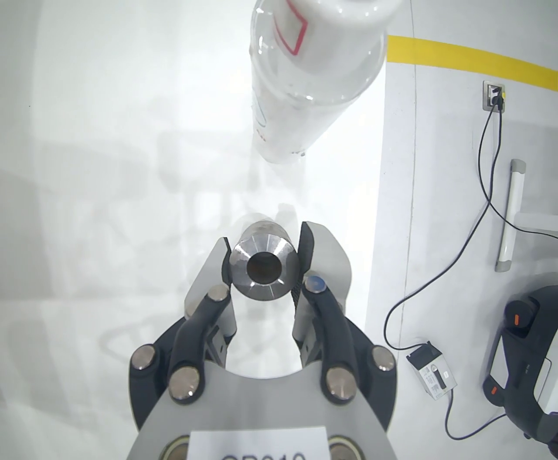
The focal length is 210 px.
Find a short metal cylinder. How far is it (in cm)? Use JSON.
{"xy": [264, 259], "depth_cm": 10.6}
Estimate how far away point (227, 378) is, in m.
0.061
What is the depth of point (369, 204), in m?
0.159
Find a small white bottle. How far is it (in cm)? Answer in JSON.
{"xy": [314, 53], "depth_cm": 4.3}
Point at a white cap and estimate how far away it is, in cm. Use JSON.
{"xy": [326, 37], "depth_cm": 3.9}
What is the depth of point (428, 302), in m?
0.861
